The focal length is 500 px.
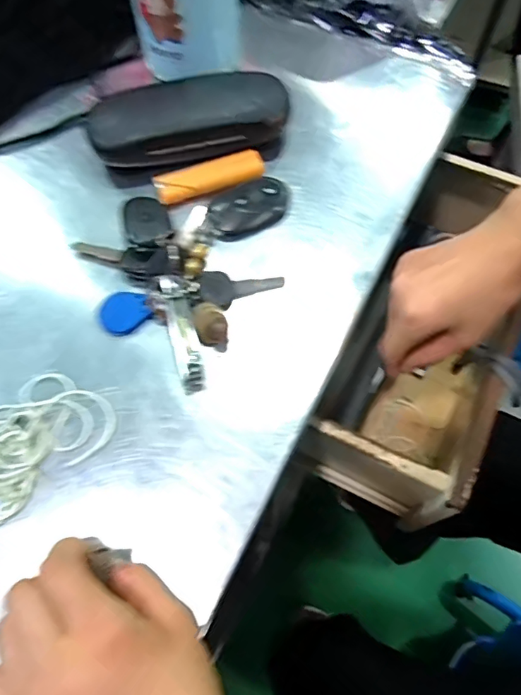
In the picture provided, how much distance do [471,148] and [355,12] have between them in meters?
1.121

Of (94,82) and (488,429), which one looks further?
(94,82)

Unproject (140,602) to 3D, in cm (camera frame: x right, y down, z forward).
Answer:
(-5.7, 12.1, 23.6)

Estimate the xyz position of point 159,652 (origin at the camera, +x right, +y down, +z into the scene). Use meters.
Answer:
(-0.045, 0.136, 0.221)

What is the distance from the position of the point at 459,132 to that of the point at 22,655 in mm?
1616

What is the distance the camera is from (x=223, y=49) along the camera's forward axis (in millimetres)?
415

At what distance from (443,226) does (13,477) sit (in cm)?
50.0

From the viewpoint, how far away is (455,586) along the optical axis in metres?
0.982

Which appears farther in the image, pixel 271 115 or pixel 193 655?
pixel 271 115

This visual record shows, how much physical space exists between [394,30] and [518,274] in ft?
0.957

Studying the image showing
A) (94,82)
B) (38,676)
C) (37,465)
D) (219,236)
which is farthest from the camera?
(94,82)

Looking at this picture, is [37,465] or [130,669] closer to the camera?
[130,669]

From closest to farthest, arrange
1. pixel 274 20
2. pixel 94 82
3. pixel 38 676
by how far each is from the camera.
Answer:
pixel 38 676, pixel 94 82, pixel 274 20

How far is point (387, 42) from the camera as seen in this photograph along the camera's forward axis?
0.466m

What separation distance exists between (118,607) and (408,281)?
0.256 m

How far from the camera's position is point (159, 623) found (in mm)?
232

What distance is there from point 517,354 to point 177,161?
61.4cm

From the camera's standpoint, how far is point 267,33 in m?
0.500

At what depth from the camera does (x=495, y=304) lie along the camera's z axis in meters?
0.322

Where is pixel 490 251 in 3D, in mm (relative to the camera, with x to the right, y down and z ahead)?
(144, -60, 312)

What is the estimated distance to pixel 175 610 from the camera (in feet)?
0.820

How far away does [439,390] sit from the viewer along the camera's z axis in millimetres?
494

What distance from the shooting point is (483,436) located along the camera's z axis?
13.35 inches
